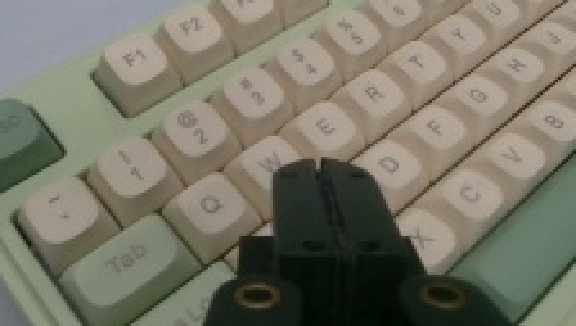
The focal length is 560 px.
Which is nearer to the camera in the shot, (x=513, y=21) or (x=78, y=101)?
(x=78, y=101)

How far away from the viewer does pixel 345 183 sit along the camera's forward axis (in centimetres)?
9.2

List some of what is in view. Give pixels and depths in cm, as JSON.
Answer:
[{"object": "keyboard", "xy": [487, 32], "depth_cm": 18.1}]

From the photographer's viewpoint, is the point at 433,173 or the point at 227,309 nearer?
the point at 227,309

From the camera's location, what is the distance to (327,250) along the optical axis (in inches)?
3.03

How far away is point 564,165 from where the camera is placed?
0.518 feet

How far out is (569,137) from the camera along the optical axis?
0.515ft

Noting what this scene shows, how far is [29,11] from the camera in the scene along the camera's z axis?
20.5 centimetres

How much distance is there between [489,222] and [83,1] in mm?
165

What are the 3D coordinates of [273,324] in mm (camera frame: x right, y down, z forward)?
(-2, 19, 65)

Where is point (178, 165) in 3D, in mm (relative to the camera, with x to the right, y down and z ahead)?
(-28, 1, 138)

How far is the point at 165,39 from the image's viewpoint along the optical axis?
15.4cm

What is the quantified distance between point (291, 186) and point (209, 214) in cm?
4.5

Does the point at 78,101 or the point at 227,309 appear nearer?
the point at 227,309

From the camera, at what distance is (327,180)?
0.095 metres

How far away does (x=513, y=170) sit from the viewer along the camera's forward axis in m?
0.149

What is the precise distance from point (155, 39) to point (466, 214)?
9.6cm

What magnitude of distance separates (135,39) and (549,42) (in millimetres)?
126
